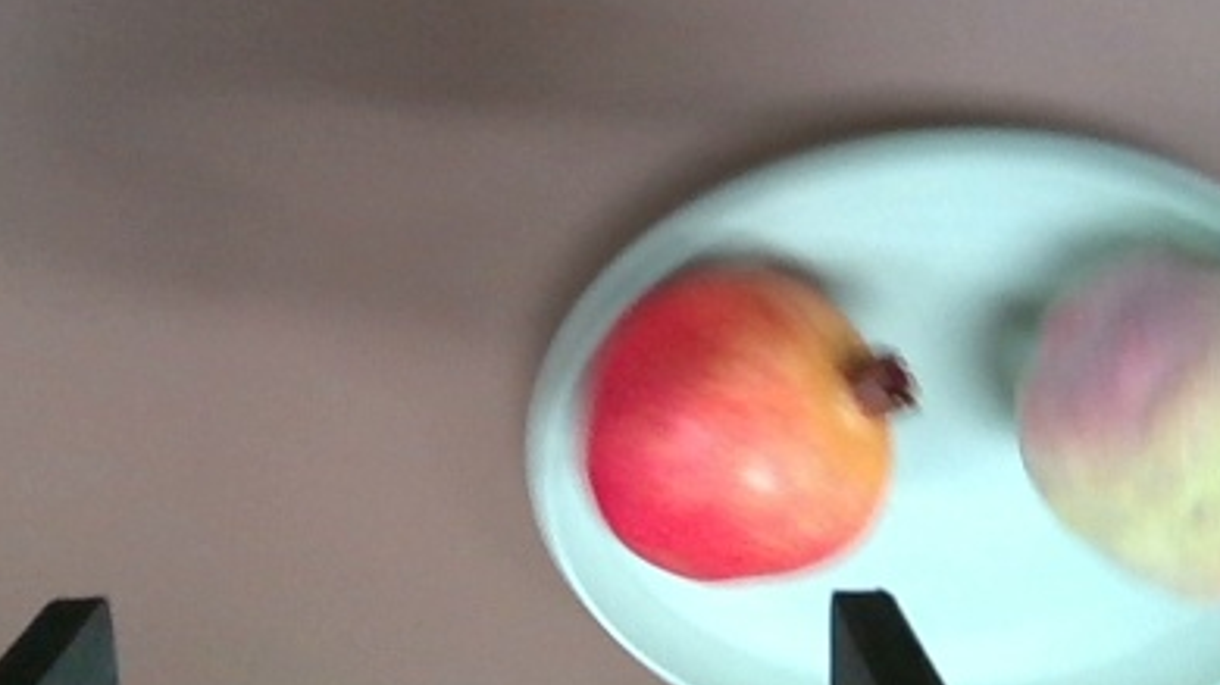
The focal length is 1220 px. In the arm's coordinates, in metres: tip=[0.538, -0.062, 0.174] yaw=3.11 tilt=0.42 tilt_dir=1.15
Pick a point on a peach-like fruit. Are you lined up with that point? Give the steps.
Peach-like fruit: pixel (1199, 420)
Spot straight below the gripper: (620, 70)
Gap right in the image ~ 0.136 m
Gap up in the image ~ -0.045 m
Image right, in the arm's axes = (cos(yaw), sin(yaw)) = (cos(3.11), sin(3.11)) = (-1.000, 0.032)
Image up, in the arm's axes = (-sin(yaw), cos(yaw)) = (-0.032, -1.000)
Move = gap right * image right + gap up * image up = 0.136 * (-1.000, 0.032) + (-0.045) * (-0.032, -1.000) = (-0.135, 0.049) m
Goal = tip + move = (0.538, -0.062) + (-0.135, 0.049) = (0.403, -0.013) m
Length of the move = sqrt((-0.135)**2 + 0.049**2) = 0.144 m
Lined up (within 0.02 m)? 0.144 >= 0.02, so no
